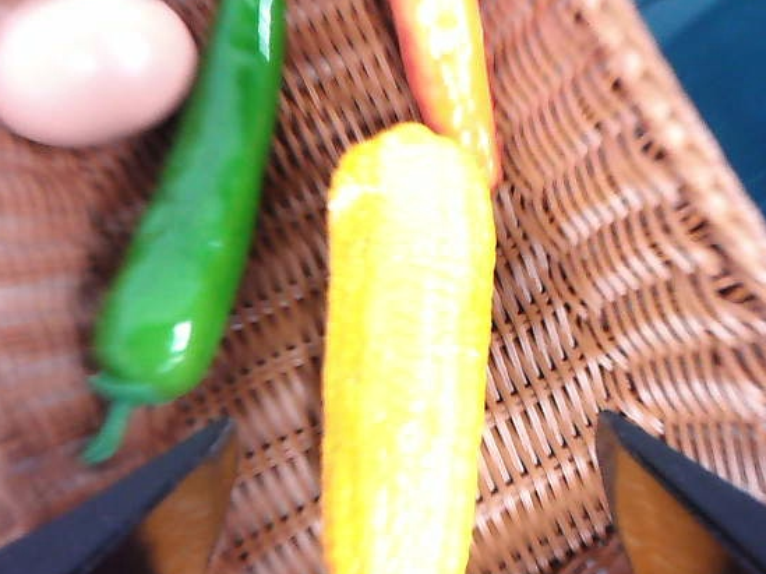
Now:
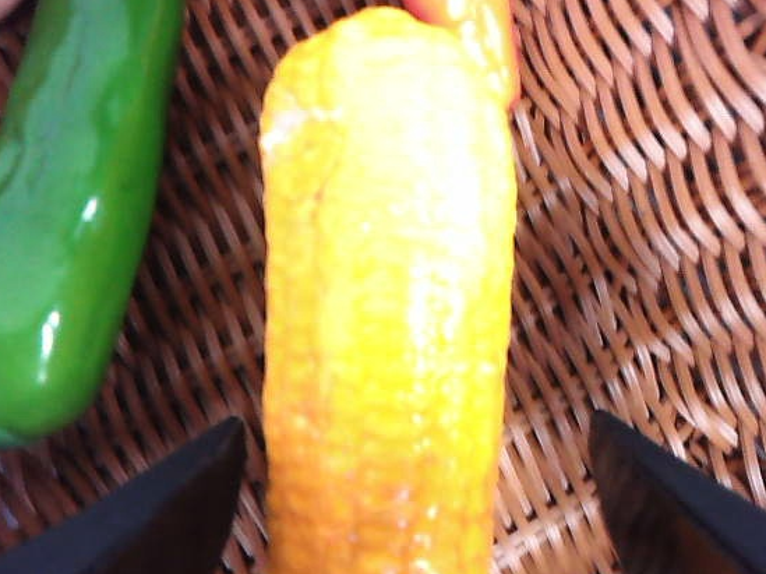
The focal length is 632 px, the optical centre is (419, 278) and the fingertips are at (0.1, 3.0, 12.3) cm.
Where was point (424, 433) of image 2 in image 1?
[432, 391]
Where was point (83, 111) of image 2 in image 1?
[213, 185]
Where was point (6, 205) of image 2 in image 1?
[164, 243]
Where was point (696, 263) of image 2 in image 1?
[624, 295]
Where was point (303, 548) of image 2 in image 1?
[350, 466]
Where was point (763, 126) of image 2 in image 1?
[658, 202]
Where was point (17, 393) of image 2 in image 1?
[163, 363]
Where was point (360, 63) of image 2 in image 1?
[396, 159]
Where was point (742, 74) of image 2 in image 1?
[643, 169]
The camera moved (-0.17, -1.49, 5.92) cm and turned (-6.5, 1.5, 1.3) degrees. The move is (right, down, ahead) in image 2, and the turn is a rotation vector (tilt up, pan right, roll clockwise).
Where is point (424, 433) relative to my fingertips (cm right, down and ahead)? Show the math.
Match in image 1: (432, 391)
Lens distortion: small
Without the rotation = (432, 391) rotated by (6.5, -1.5, -1.3) degrees = (417, 318)
Parallax in y = 318 - 433 = -115 px
Pixels from centre = 318 - 278 = 40 px
Depth = (focal length * move down - pixels from centre * move ahead) / parallax = (632 * (-1.49) - 40 * 5.92) / (-115) = (-941.68 - 236.8) / (-115) = -1178.48 / (-115) = 10.2 cm
Right of the camera = (x - centre x) * depth / focal length = (424 - 419) * 10.2 / 632 = 0.1 cm
Down from the camera = (y - centre y) * depth / focal length = (433 - 278) * 10.2 / 632 = 2.5 cm
From the fingertips = (right, down, depth) - fingertips = (0.1, 2.5, 10.2) - (0.1, 3.0, 12.3) = (0.0, -0.5, -2.1) cm
If I closed now, would that point be between the fingertips? maybe
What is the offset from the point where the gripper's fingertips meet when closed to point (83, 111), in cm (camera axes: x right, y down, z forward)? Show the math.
Match in image 1: (213, 185)
Lens distortion: small
Without the rotation = (213, 185) rotated by (6.5, -1.5, -1.3) degrees = (186, 114)
Parallax in x = 186 - 83 = 103 px
Pixels from centre = 186 - 419 = -233 px
Depth = (focal length * move right - pixels from centre * move ahead) / parallax = (632 * (-0.17) - (-233) * 5.92) / 103 = (-107.44 - (-1379.36)) / 103 = 1271.92 / 103 = 12.3 cm
Right of the camera = (x - centre x) * depth / focal length = (83 - 419) * 12.3 / 632 = -6.5 cm
Down from the camera = (y - centre y) * depth / focal length = (111 - 278) * 12.3 / 632 = -3.3 cm
From the fingertips = (right, down, depth) - fingertips = (-6.5, -3.3, 12.3) - (0.1, 3.0, 12.3) = (-6.6, -6.3, 0.0) cm
If I closed now, would that point be between the fingertips? no
